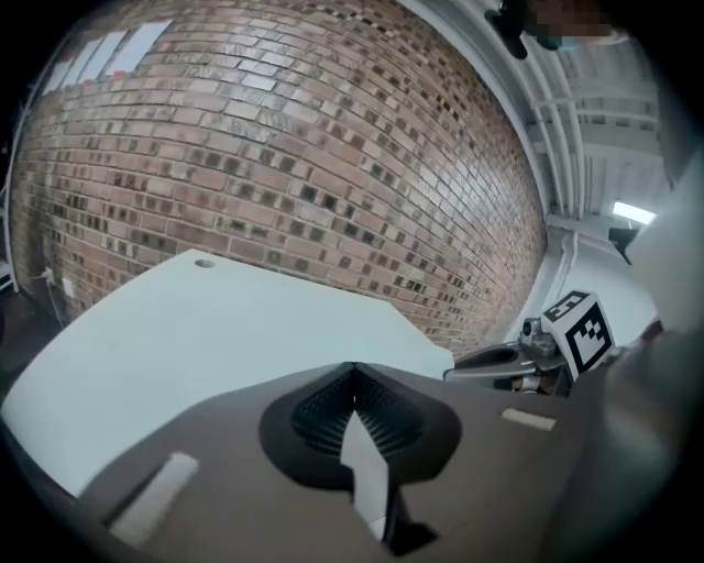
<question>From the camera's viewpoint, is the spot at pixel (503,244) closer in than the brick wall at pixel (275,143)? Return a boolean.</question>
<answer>false</answer>
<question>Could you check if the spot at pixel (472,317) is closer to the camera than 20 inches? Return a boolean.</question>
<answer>false</answer>
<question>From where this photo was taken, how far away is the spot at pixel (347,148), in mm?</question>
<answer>468 millimeters</answer>
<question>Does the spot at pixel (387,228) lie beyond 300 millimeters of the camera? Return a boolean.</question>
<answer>true</answer>
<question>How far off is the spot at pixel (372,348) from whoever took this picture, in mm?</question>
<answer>357 millimeters</answer>
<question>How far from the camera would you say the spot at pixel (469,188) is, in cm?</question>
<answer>70.6 centimeters</answer>
